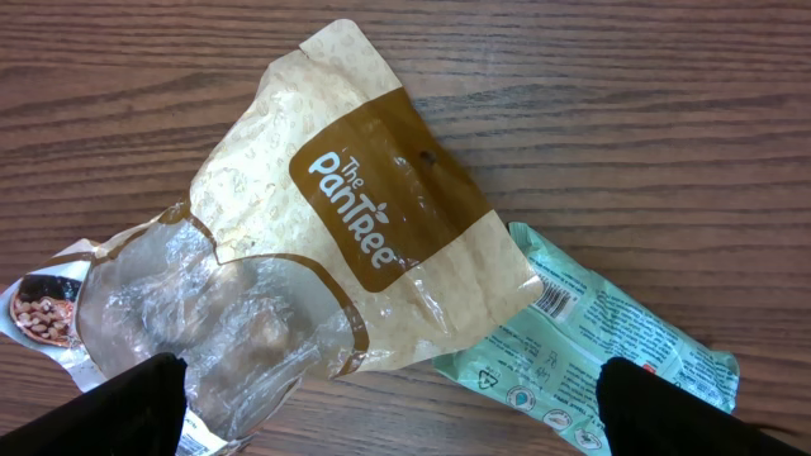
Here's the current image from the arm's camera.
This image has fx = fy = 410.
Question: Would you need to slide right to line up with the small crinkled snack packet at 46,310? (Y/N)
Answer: N.

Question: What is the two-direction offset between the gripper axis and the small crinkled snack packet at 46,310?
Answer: Left 172 millimetres and down 48 millimetres.

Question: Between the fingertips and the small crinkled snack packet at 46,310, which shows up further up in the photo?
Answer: The small crinkled snack packet at 46,310.

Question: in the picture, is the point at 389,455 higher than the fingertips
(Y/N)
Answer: N.

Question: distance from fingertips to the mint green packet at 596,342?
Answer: Roughly 122 millimetres.

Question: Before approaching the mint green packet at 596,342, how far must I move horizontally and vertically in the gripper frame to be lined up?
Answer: Right 85 millimetres and down 50 millimetres.

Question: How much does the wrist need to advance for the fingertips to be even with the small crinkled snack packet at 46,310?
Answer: Roughly 88 millimetres.

